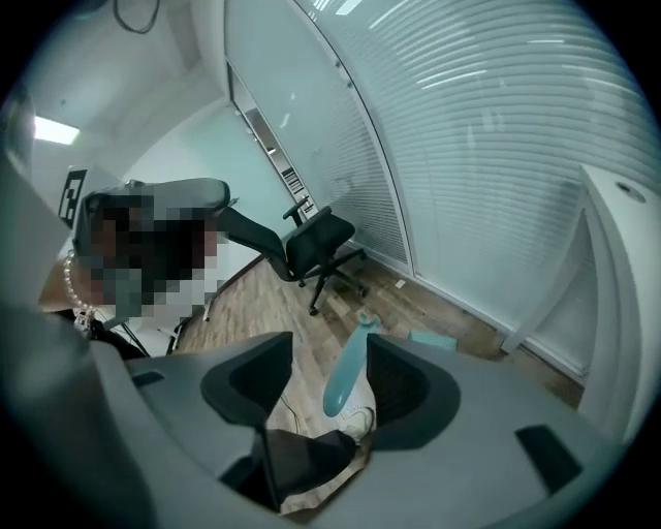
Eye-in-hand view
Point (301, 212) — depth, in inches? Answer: I'd estimate 97 inches.
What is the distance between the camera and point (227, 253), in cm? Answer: Point (227, 253) sits about 216 centimeters away.
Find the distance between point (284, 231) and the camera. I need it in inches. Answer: Estimated at 94 inches.
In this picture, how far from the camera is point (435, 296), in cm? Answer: Around 80 centimeters.
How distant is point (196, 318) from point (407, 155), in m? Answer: roughly 3.39 meters
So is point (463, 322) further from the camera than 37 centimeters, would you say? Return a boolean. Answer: true
